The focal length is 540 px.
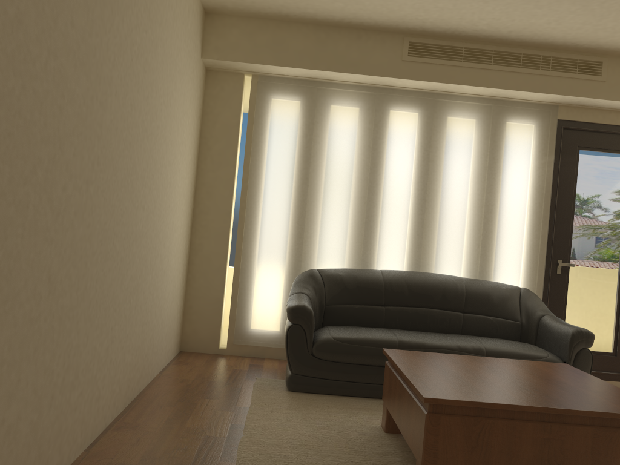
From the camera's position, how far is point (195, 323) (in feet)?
16.2

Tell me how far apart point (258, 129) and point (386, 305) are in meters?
1.97

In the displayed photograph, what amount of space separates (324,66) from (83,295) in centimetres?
307

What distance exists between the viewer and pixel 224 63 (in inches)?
187

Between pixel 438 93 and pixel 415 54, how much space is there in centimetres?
42

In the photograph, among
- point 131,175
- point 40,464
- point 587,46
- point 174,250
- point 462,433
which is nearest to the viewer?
point 40,464

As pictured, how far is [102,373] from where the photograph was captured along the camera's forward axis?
2.78 meters

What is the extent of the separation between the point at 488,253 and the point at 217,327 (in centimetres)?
261

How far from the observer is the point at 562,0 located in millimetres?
3867

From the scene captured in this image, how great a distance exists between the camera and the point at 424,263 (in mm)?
4988

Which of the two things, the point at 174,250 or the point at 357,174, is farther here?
the point at 357,174

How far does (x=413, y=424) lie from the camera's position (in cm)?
257

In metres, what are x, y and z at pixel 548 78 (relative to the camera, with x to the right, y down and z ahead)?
(2.11, -1.37, 4.76)

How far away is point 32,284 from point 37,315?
140 millimetres

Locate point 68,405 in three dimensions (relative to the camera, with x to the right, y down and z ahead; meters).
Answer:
(-1.06, 0.76, 2.36)

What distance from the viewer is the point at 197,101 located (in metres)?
4.64

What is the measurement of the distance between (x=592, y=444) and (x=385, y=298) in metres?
2.27

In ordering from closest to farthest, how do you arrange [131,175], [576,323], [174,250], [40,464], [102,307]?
[40,464] < [102,307] < [131,175] < [174,250] < [576,323]

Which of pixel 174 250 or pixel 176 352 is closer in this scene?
pixel 174 250

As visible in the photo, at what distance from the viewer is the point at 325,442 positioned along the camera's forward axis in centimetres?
300

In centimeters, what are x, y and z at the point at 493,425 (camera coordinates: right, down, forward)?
(81, 85, 238)

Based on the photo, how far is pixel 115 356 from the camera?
9.78 feet

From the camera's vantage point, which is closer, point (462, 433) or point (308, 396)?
point (462, 433)
